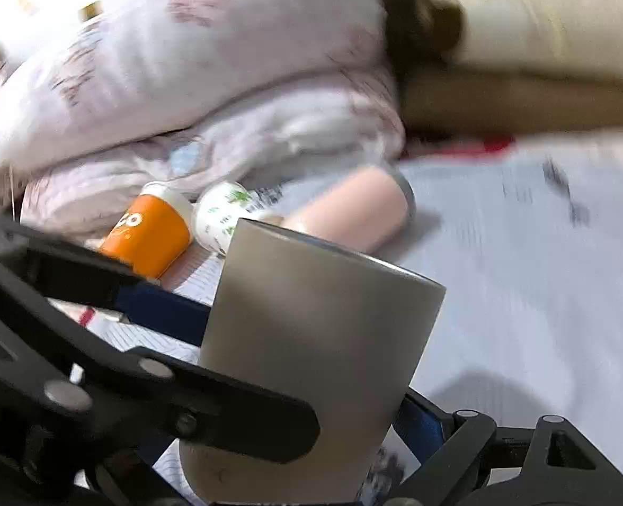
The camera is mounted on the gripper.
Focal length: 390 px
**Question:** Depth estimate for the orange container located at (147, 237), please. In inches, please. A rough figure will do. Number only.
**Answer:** 14

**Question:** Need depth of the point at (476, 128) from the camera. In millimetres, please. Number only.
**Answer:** 523

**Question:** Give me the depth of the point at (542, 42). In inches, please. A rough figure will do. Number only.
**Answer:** 16

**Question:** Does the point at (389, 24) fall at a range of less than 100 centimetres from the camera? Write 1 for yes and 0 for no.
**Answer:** 1

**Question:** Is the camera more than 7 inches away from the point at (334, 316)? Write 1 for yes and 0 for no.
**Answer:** 0

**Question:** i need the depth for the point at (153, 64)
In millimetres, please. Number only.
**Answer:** 417

